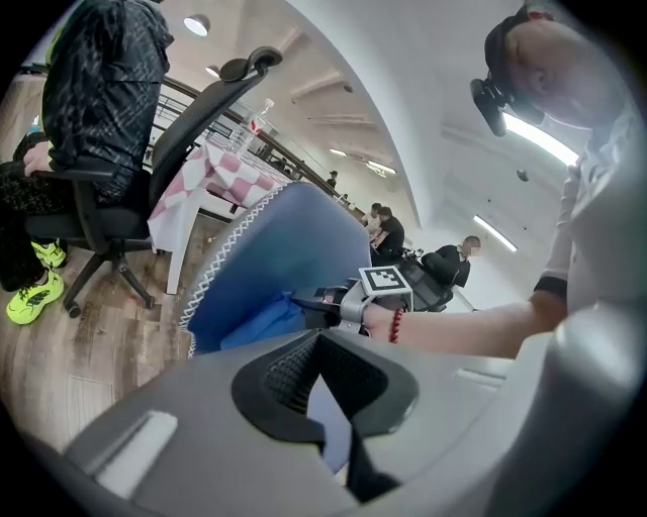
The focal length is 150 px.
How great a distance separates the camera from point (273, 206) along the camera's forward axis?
195 millimetres

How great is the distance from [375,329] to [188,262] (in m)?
1.14

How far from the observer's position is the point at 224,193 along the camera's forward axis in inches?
18.29

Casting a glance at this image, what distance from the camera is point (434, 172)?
2637mm

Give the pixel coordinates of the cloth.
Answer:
(257,321)

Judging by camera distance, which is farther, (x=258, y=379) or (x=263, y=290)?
(x=263, y=290)

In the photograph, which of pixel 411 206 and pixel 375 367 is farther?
pixel 411 206

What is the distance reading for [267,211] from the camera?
189 mm

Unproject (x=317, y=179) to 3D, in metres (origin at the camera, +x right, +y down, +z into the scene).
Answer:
(-0.008, -0.969, 1.800)

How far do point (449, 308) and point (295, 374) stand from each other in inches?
202.41

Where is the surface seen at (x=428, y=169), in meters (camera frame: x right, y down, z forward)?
(2.249, -1.795, 2.498)

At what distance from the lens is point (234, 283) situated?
0.570 ft

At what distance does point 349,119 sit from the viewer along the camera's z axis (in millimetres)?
3502

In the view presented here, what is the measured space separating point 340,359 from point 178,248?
0.68 m

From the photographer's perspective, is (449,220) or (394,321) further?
(449,220)

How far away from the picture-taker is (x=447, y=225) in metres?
3.68

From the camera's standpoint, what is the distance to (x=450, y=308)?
11.087ft

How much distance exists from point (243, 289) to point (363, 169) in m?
6.00
